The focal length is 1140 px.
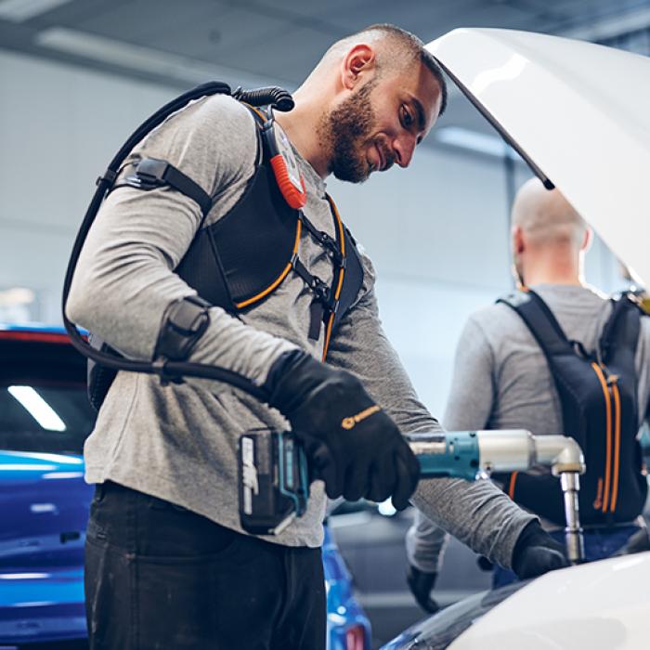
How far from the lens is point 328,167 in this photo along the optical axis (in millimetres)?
2088

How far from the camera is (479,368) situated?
290 centimetres

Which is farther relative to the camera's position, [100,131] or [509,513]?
[100,131]

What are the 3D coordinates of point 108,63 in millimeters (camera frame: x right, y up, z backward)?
(-1736, 2093, -9109)

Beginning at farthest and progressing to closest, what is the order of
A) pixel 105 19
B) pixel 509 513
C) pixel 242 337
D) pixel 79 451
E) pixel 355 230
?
pixel 355 230 → pixel 105 19 → pixel 79 451 → pixel 509 513 → pixel 242 337

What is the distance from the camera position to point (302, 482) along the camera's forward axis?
1467 millimetres

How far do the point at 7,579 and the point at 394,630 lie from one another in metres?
3.47

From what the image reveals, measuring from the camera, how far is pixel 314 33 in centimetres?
839

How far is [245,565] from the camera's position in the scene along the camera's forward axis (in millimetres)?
1714

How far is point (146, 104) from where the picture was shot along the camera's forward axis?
960 cm

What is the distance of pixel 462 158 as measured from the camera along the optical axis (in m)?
12.4

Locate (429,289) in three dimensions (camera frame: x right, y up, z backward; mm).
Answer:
(1083, 370, -11789)

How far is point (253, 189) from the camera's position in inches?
70.1

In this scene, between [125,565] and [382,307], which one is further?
[382,307]

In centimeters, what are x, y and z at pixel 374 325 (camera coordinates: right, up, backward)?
(10, 0, -220)

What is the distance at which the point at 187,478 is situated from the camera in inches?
66.5

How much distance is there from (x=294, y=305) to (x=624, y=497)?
1336 mm

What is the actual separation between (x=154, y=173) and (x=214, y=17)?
6.67 metres

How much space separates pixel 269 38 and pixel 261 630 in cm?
728

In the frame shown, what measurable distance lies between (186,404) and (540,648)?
639 mm

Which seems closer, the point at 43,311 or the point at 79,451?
the point at 79,451

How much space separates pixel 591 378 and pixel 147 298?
1590 mm

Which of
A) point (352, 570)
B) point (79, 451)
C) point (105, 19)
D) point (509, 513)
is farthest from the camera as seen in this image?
point (105, 19)
